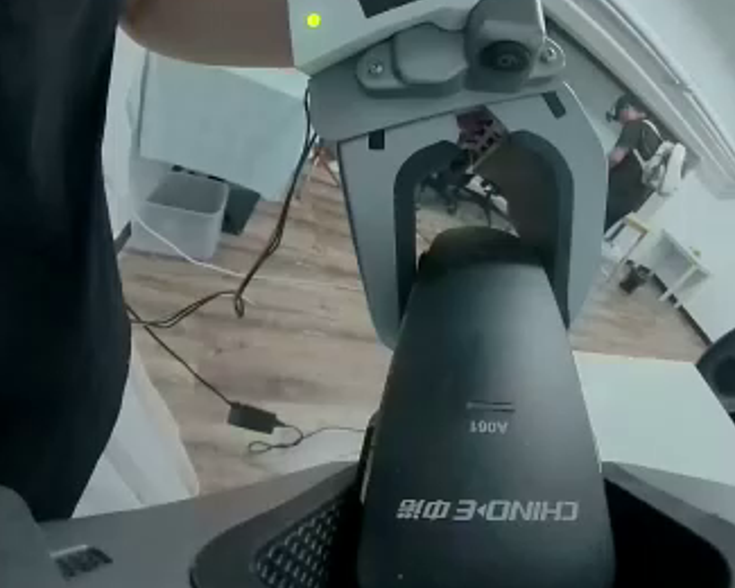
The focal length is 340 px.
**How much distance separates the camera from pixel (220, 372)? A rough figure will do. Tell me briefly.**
About 44 inches from the camera.

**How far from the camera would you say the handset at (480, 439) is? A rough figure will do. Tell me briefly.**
3 inches or so.

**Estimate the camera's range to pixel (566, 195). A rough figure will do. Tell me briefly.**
It's about 5 inches away.

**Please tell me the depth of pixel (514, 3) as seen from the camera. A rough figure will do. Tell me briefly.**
3 inches, roughly.

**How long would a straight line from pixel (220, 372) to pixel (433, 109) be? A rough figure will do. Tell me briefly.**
Approximately 45 inches.

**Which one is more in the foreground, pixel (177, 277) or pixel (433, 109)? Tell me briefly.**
Going with pixel (433, 109).

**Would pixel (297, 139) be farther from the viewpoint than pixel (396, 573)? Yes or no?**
Yes.

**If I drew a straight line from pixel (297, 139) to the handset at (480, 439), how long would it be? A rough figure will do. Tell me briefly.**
Looks like 47 inches.

